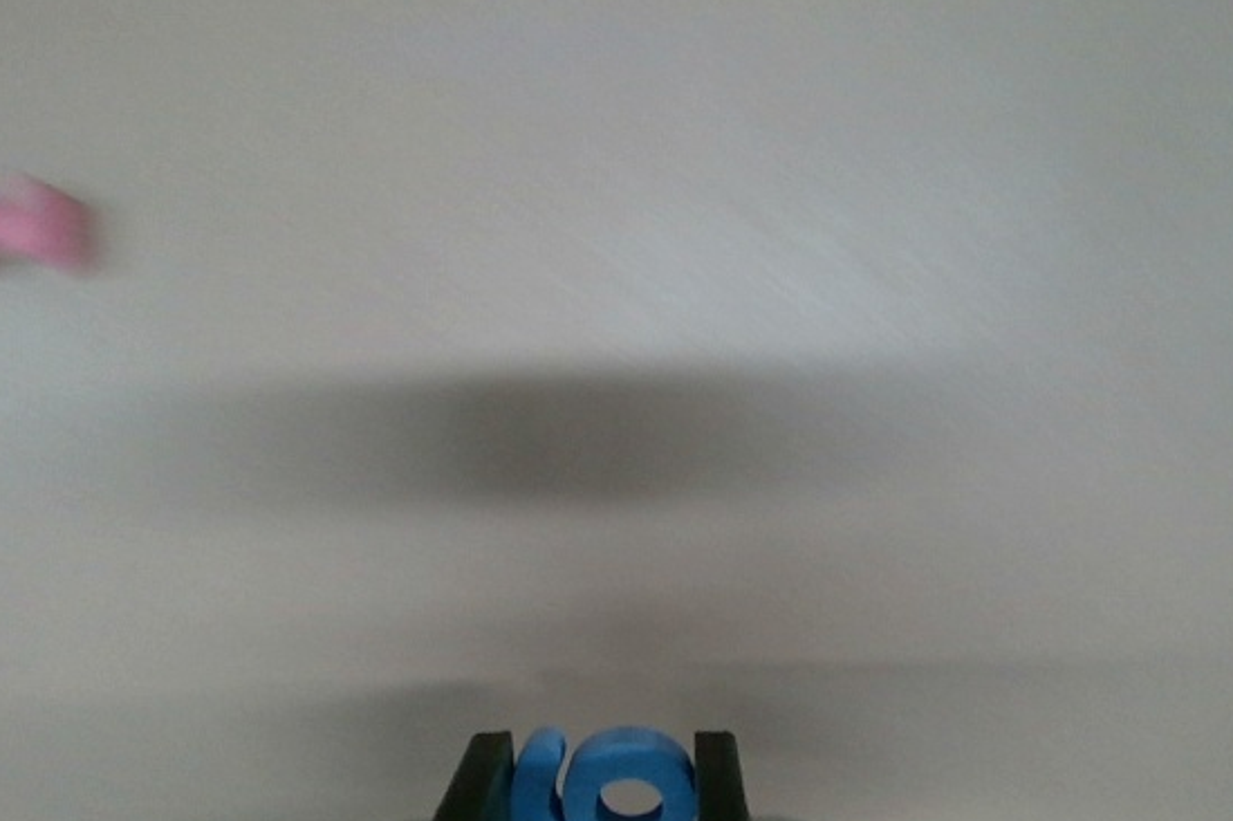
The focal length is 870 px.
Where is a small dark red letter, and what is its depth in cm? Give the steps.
Position in the image: (10, 225)
Endpoints: (19, 260), (20, 179)
Size in pixels = sqrt((20 - 19)^2 + (260 - 179)^2) = 81 px
Real size: about 1.7 cm
Depth = focal length * real size / size in pixels = 870 * 1.7 / 81 = 18.3 cm
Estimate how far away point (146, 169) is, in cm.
17.9
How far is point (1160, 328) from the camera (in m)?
0.181
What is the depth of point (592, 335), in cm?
18.3
